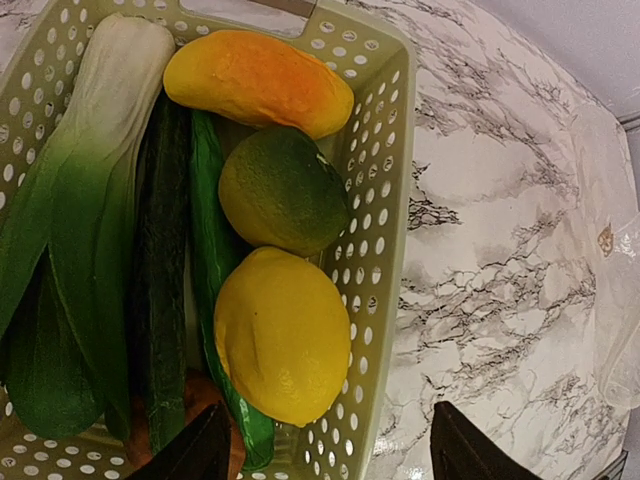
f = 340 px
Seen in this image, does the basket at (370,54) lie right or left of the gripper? Right.
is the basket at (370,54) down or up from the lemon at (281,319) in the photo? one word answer Up.
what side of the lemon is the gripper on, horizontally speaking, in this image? Right.
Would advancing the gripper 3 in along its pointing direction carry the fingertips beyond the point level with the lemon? Yes.
